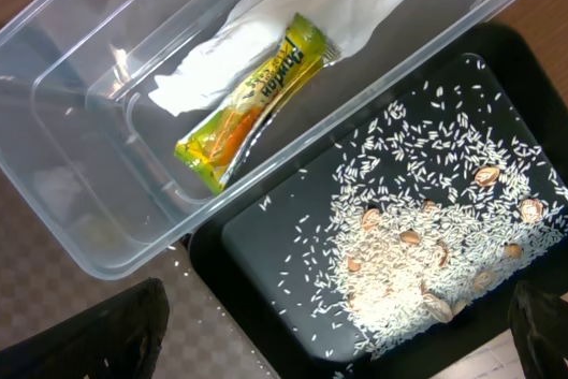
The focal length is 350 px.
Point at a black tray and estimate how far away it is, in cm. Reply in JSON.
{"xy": [262, 273], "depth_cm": 28.6}
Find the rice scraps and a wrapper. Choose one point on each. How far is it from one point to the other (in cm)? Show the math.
Rice scraps: pixel (434, 239), depth: about 27.6 cm
Wrapper: pixel (251, 100), depth: about 24.0 cm
Gap in the image plane: about 17.0 cm
Depth gap = 27.6 - 24.0 = 3.6 cm
Distance = sqrt(gap in the image plane^2 + depth gap^2) = sqrt(17.0^2 + 3.6^2) = 17.4 cm
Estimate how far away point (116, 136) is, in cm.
26.5
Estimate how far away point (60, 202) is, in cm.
18.3
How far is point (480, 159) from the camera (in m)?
0.268
